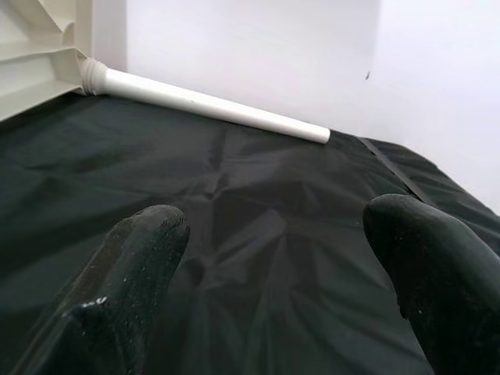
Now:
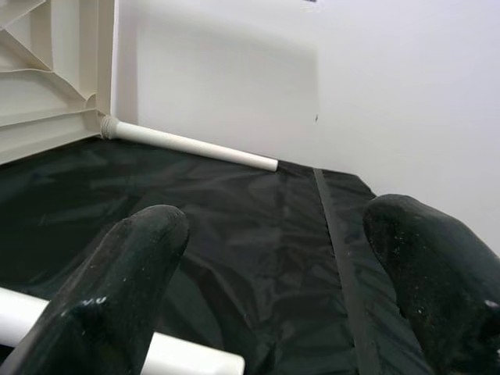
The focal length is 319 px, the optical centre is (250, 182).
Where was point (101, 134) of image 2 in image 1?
[82, 88]
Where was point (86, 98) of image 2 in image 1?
[61, 29]
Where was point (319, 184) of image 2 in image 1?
[374, 160]
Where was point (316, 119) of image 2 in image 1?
[366, 77]
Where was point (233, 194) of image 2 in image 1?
[298, 180]
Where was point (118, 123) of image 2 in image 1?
[107, 72]
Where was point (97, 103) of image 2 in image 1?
[75, 38]
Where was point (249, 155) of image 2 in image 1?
[290, 121]
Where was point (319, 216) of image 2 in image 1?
hidden
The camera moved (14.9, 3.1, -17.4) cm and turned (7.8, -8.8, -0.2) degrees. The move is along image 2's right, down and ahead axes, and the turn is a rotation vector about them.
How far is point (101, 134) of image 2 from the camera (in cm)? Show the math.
In image 1: (82, 88)
Lens distortion: small
Corrected for the turn = (82, 88) rotated by (-7.8, 8.8, 0.2) degrees = (144, 138)
Disparity in x = 144 − 101 = 43 px
Pixels from centre = 144 − 250 = -106 px
Depth = (focal length × move right − pixels from centre × move ahead) / disparity = (319 × 14.9 − (-106) × (-17.4)) / 43 = (4753.1 − 1844.4) / 43 = 2908.7 / 43 = 67.6 cm
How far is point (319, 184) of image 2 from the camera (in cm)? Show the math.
In image 1: (374, 160)
Lens distortion: small
Corrected for the turn = (374, 160) rotated by (-7.8, 8.8, 0.2) degrees = (435, 204)
Disparity in x = 435 − 319 = 116 px
Pixels from centre = 435 − 250 = 185 px
Depth = (focal length × move right − pixels from centre × move ahead) / disparity = (319 × 14.9 − 185 × (-17.4)) / 116 = (4753.1 − (-3219)) / 116 = 7972.1 / 116 = 68.7 cm
